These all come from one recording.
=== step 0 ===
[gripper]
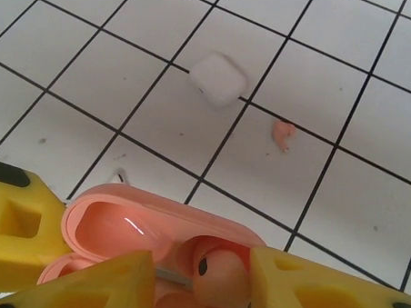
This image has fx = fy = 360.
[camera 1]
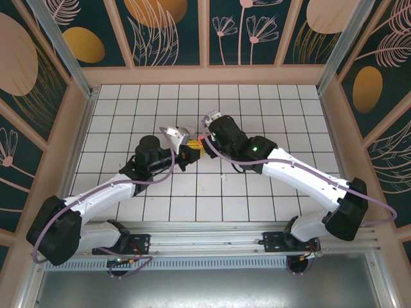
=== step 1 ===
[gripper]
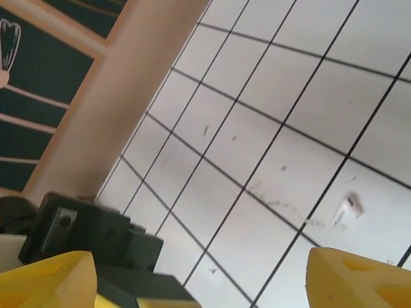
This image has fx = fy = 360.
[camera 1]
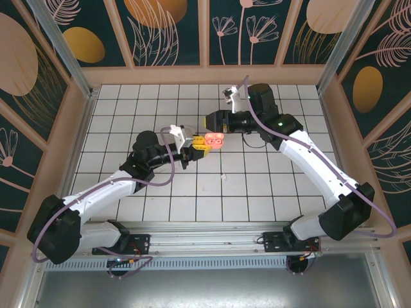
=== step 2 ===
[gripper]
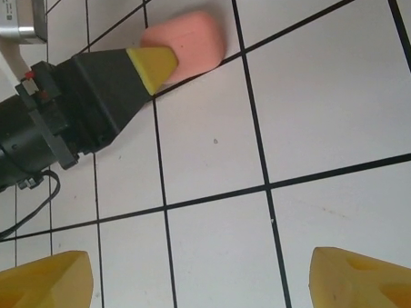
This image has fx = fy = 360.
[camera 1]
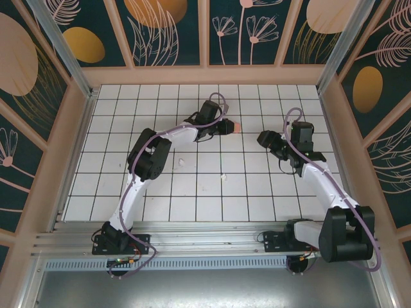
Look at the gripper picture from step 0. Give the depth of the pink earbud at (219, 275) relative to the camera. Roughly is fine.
9 centimeters.
